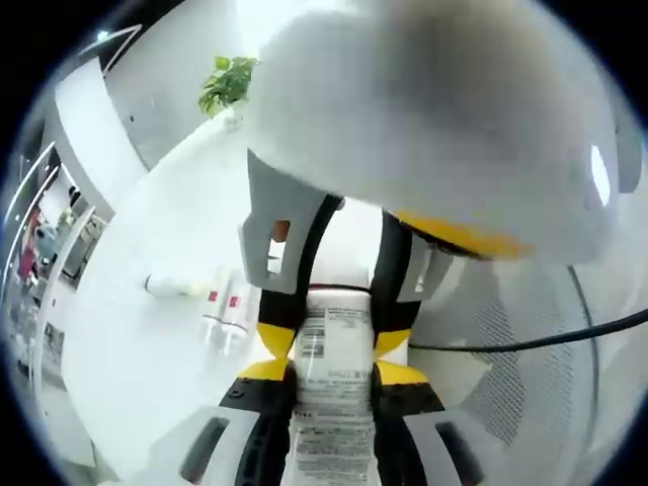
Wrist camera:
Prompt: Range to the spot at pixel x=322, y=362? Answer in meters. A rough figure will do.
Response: The camera is 0.10 m from the spot at pixel x=322, y=362.

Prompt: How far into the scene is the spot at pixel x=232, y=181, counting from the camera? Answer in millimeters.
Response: Its depth is about 458 mm.

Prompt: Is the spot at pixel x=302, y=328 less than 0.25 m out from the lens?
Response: yes

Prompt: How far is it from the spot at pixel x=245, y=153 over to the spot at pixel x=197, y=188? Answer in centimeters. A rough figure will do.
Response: Roughly 18 cm.

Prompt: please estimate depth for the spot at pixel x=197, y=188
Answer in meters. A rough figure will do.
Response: 0.47 m.

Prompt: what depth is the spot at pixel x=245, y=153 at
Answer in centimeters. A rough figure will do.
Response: Looks like 54 cm.

